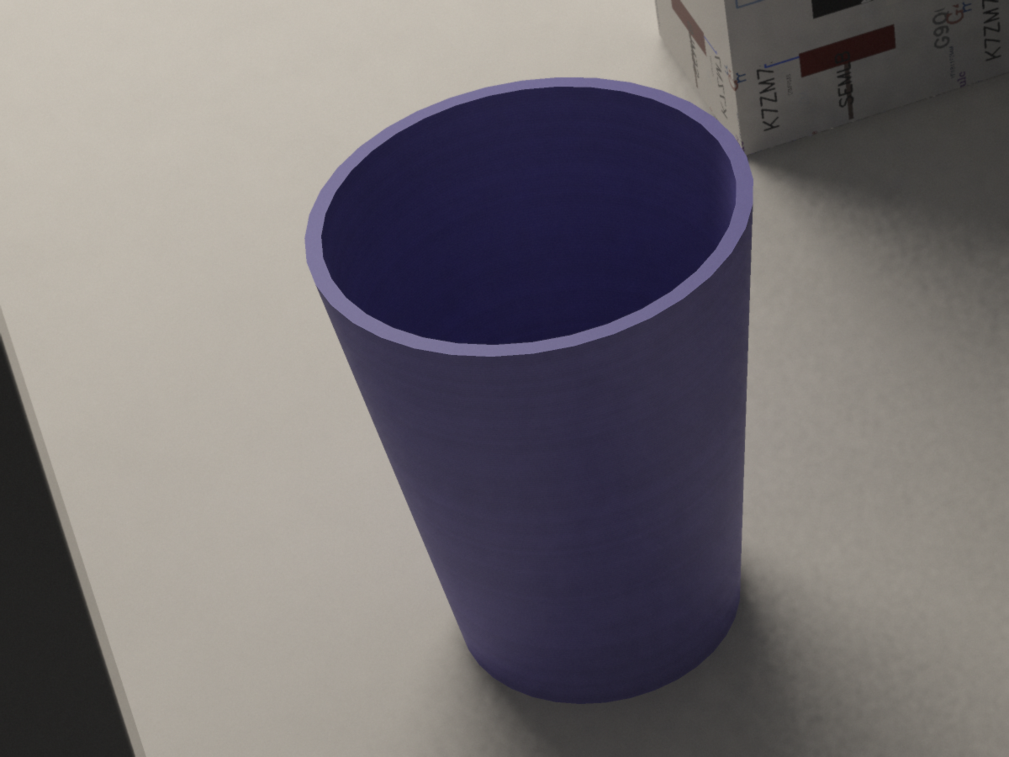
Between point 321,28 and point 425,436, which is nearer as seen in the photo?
point 425,436

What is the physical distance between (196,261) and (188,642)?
12.6 centimetres

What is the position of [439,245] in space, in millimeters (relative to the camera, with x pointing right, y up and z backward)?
(-12, 25, -549)

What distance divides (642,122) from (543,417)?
71mm

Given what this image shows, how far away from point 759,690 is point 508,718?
0.048 m

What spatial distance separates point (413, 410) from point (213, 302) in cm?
17.4

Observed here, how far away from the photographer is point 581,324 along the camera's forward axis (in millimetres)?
566

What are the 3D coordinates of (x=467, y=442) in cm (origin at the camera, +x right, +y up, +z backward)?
(-0.6, -1.1, -50.0)

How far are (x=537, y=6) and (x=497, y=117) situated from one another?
20.3cm

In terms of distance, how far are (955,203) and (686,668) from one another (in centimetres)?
15.2

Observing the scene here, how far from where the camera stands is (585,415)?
49.2 centimetres

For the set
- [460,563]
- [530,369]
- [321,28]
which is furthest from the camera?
[321,28]

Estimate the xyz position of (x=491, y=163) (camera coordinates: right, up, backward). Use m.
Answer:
(-0.002, 0.041, -0.545)

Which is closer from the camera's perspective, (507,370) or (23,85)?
(507,370)

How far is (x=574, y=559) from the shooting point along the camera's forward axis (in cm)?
51.9

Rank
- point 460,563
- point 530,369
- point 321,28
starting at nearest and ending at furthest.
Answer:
point 530,369 < point 460,563 < point 321,28

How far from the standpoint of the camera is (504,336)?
1.853 feet

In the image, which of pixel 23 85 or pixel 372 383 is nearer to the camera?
pixel 372 383

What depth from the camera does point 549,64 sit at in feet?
2.354

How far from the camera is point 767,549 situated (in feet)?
1.889

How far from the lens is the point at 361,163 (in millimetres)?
529

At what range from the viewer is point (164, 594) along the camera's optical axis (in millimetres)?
593

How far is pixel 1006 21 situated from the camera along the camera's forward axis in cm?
67.5
